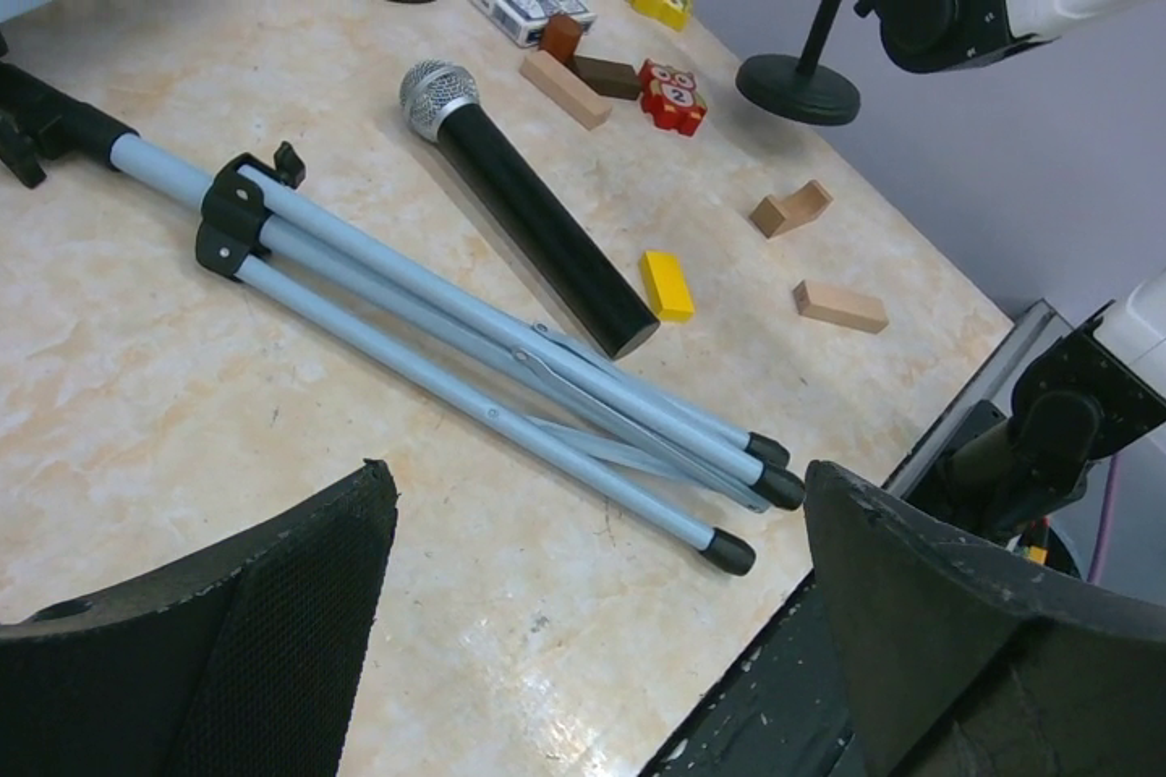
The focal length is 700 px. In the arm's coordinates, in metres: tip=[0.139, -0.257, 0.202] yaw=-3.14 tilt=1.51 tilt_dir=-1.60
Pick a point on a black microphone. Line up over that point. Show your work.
Black microphone: at (439, 97)
Spot straight below the gripper: (428, 685)
Gap right in the picture ≈ -0.051 m
Gap up in the picture ≈ 0.332 m
Picture right, in the arm's axes = (cos(yaw), sin(yaw)) = (cos(-3.14), sin(-3.14)) = (-1.000, -0.002)
Picture up, in the arm's axes = (-sin(yaw), cos(yaw)) = (0.002, -1.000)
Move = gap right * picture right + gap up * picture up = -0.051 * (-1.000, -0.002) + 0.332 * (0.002, -1.000) = (0.052, -0.332) m
New position = tip + move = (0.139, -0.257) + (0.052, -0.332) = (0.191, -0.589) m
Length of the move = sqrt(0.052^2 + (-0.332)^2) = 0.336 m
Lined up before the move (within 0.02 m)? 0.336 >= 0.02, so no
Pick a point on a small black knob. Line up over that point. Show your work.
Small black knob: at (15, 146)
Spot straight below the gripper: (428, 685)
Gap right in the picture ≈ -0.232 m
Gap up in the picture ≈ 0.212 m
Picture right, in the arm's axes = (cos(yaw), sin(yaw)) = (cos(-3.14), sin(-3.14)) = (-1.000, -0.002)
Picture up, in the arm's axes = (-sin(yaw), cos(yaw)) = (0.002, -1.000)
Move = gap right * picture right + gap up * picture up = -0.232 * (-1.000, -0.002) + 0.212 * (0.002, -1.000) = (0.232, -0.212) m
New position = tip + move = (0.139, -0.257) + (0.232, -0.212) = (0.371, -0.469) m
Length of the move = sqrt(0.232^2 + (-0.212)^2) = 0.314 m
Lined up before the move (within 0.02 m)? 0.314 >= 0.02, so no
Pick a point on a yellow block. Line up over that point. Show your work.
Yellow block: at (668, 292)
Spot straight below the gripper: (428, 685)
Gap right in the picture ≈ 0.118 m
Gap up in the picture ≈ 0.255 m
Picture right, in the arm's axes = (cos(yaw), sin(yaw)) = (cos(-3.14), sin(-3.14)) = (-1.000, -0.002)
Picture up, in the arm's axes = (-sin(yaw), cos(yaw)) = (0.002, -1.000)
Move = gap right * picture right + gap up * picture up = 0.118 * (-1.000, -0.002) + 0.255 * (0.002, -1.000) = (-0.117, -0.255) m
New position = tip + move = (0.139, -0.257) + (-0.117, -0.255) = (0.022, -0.512) m
Length of the move = sqrt((-0.117)^2 + (-0.255)^2) = 0.281 m
Lined up before the move (within 0.02 m)? 0.281 >= 0.02, so no
